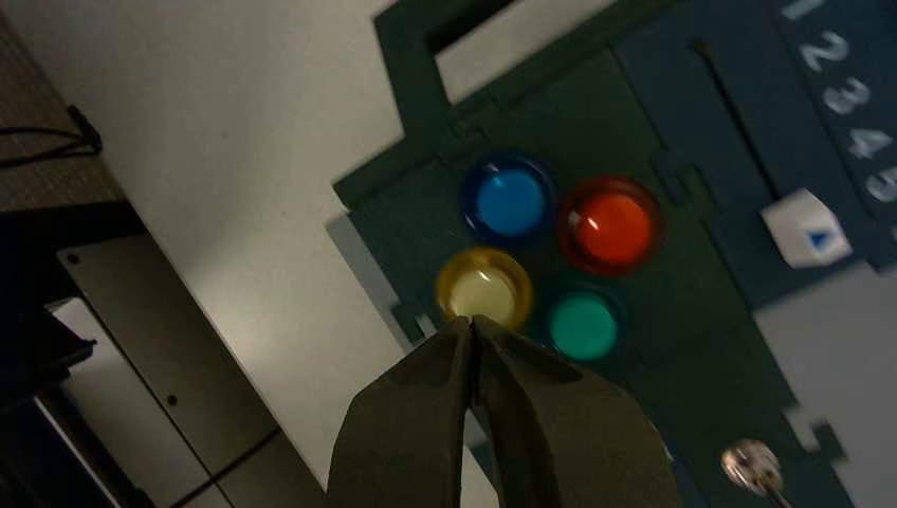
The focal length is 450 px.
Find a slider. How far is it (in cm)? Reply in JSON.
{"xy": [807, 227], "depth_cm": 12.6}
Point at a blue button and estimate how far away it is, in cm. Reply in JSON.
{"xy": [511, 200], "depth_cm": 13.9}
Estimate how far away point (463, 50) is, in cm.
22.2
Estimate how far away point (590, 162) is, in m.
0.142
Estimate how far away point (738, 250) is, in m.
0.142
